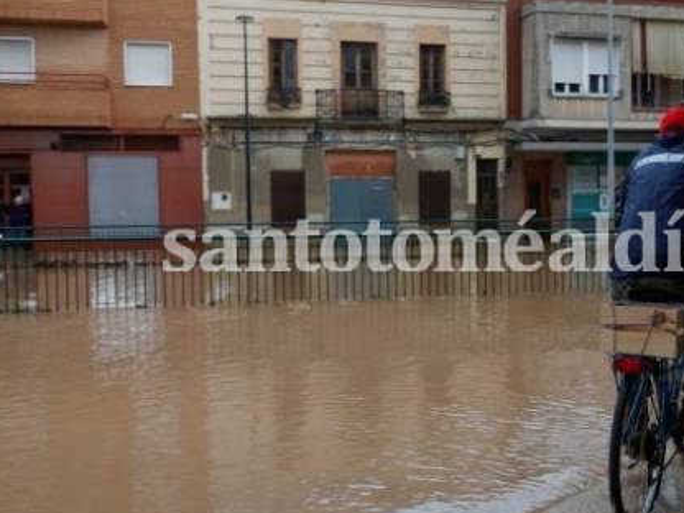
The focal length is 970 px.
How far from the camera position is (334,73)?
2602cm

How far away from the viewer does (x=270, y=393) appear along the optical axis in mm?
7008

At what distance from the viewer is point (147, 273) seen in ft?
43.2

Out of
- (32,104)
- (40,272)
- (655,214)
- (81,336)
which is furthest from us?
(32,104)

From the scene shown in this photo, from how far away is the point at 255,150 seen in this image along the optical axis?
25792mm

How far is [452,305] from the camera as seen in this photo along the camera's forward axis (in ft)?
38.0

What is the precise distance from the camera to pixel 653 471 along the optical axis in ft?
13.8

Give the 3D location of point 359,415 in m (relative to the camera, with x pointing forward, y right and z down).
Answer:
(6.28, 0.12, 1.02)

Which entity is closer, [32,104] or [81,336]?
[81,336]

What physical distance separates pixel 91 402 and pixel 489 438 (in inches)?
112

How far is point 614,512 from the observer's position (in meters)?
4.04

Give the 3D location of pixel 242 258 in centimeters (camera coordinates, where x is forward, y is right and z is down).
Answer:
(1566, -156, 4)

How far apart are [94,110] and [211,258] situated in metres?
12.0

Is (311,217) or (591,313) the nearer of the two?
(591,313)

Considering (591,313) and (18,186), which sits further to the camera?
(18,186)

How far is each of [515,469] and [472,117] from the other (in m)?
22.4

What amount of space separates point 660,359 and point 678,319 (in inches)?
8.6

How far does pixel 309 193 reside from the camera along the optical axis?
26054 millimetres

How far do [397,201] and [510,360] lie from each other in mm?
18638

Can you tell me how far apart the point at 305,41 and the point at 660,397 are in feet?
73.9

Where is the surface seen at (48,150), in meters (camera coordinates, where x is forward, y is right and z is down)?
(25.30, -7.33, -2.68)

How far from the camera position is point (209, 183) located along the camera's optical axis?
25871 millimetres

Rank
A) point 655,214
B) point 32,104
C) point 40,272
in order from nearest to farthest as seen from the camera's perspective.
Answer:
point 655,214 < point 40,272 < point 32,104
